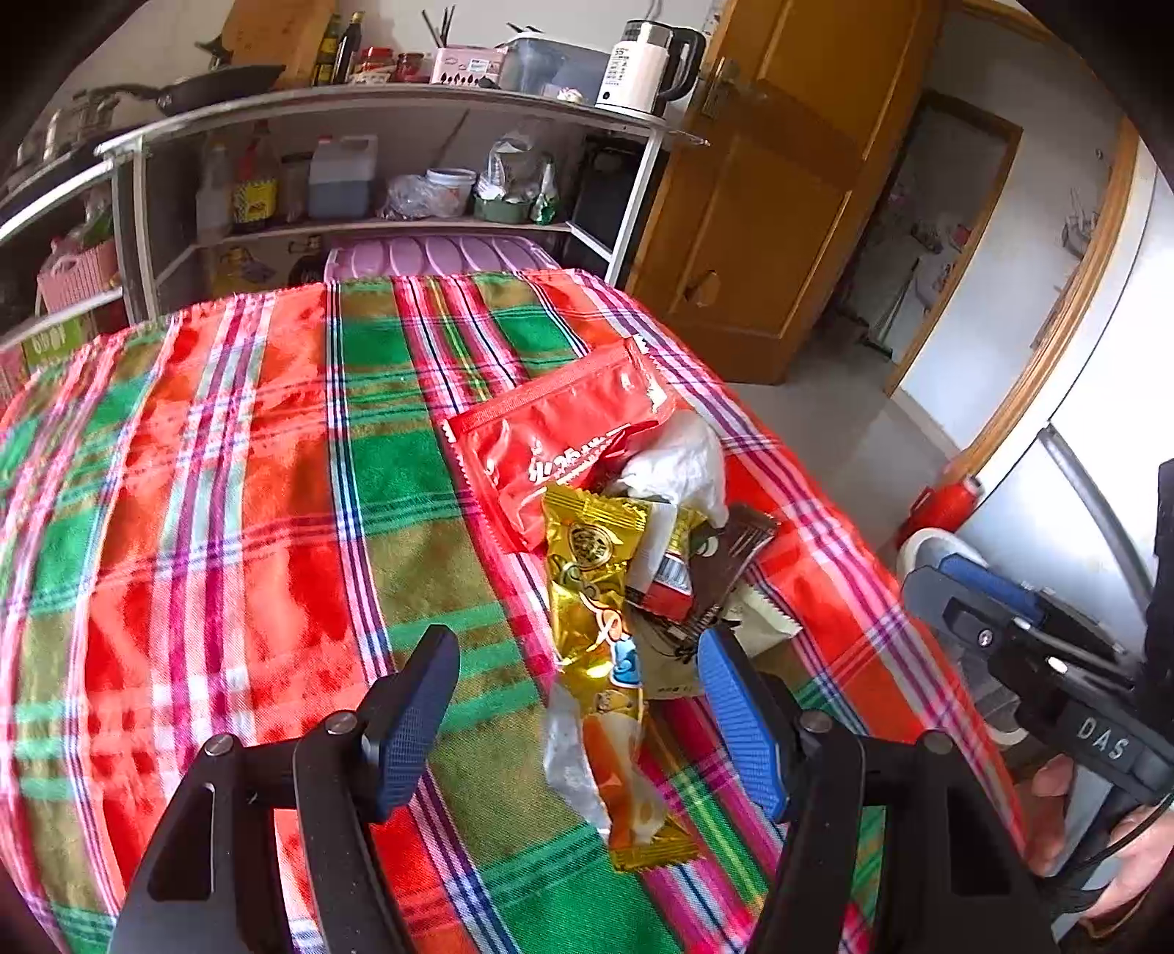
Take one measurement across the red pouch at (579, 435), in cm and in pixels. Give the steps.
Actual size ~ 9.4 cm
Edge pixels: (474, 498), (668, 383)
Size in pixels = sqrt((668 - 474)**2 + (498 - 383)**2) = 226 px
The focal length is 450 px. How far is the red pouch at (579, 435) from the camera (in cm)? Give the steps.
Depth = focal length * actual size / size in pixels = 450 * 9.4 / 226 = 18.7 cm
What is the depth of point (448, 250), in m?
0.899
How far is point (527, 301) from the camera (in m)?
0.317
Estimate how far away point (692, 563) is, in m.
0.176
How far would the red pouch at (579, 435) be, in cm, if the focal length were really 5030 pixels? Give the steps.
Depth = focal length * actual size / size in pixels = 5030 * 9.4 / 226 = 209.2 cm
